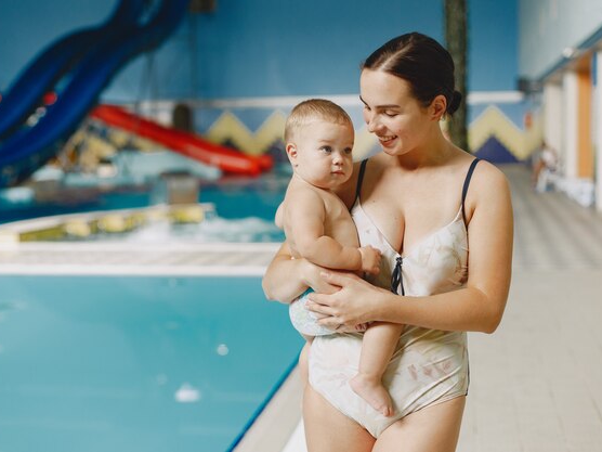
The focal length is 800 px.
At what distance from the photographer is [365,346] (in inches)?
57.0

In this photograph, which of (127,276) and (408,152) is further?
(127,276)

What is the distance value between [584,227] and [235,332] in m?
5.17

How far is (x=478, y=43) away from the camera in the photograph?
20594 mm

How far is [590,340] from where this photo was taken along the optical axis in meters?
4.42

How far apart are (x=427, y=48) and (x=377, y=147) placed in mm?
19910

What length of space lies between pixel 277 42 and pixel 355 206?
2031cm

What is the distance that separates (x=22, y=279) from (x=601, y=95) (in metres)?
7.63

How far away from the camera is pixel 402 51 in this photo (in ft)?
4.50

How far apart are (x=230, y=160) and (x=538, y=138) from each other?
7632mm

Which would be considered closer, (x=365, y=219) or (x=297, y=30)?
(x=365, y=219)

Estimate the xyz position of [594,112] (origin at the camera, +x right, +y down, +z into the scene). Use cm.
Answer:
(398, -154, 1080)

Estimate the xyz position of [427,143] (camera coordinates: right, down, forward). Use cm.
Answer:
(24, -16, 151)

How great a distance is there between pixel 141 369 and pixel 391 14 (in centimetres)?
1769

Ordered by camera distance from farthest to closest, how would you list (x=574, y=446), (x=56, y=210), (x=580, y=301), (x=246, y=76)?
(x=246, y=76)
(x=56, y=210)
(x=580, y=301)
(x=574, y=446)

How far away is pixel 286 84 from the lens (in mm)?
21488

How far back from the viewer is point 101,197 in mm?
14705

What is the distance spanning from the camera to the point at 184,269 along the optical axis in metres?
6.96

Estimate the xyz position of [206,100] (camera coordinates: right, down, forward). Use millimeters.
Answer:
(-2623, -3478, 22159)

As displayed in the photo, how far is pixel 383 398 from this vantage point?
146 cm

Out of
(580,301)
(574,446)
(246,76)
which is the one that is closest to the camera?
(574,446)

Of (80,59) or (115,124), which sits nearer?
(80,59)

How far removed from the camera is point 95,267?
715 centimetres
